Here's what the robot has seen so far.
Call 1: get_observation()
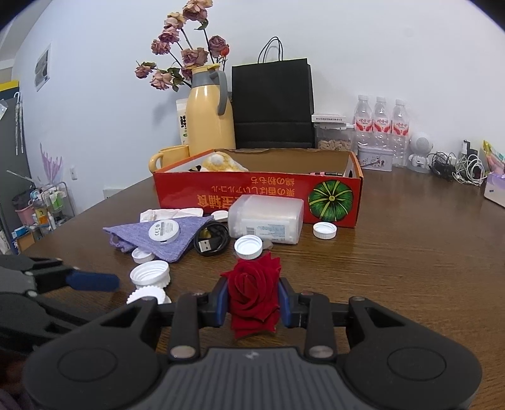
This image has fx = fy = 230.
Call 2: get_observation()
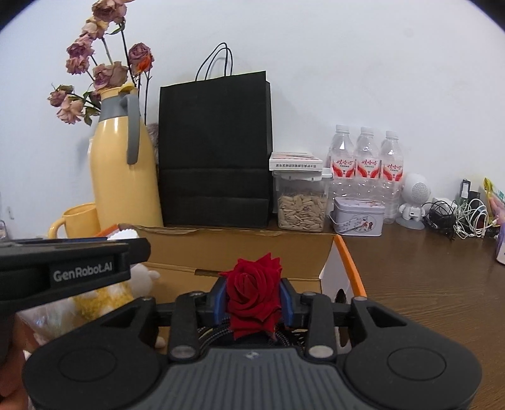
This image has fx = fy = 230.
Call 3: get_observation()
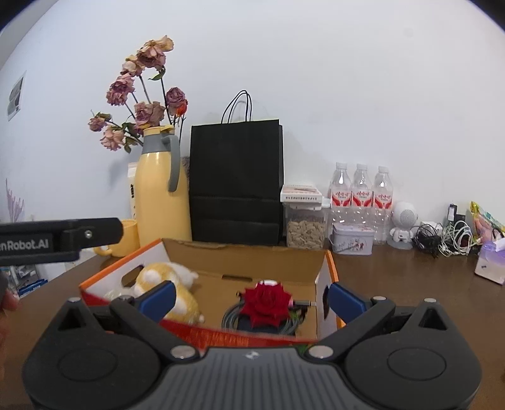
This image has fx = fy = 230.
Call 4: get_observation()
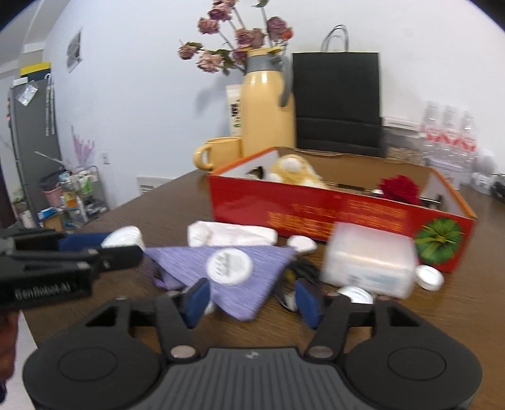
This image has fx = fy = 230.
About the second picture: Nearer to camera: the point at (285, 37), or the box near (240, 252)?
That's the box near (240, 252).
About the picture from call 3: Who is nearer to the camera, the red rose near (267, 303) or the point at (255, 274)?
It's the red rose near (267, 303).
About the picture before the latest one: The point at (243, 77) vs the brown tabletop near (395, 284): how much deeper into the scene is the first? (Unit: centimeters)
It's 22.0 centimeters farther away.
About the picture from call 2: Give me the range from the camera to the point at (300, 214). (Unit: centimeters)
Somewhere near 46.2 centimeters.
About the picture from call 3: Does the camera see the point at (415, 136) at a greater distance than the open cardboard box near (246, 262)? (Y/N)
Y
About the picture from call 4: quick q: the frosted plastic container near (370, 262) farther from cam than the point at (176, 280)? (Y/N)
N
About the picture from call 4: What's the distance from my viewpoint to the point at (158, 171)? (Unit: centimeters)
The point at (158, 171) sits about 114.2 centimeters away.
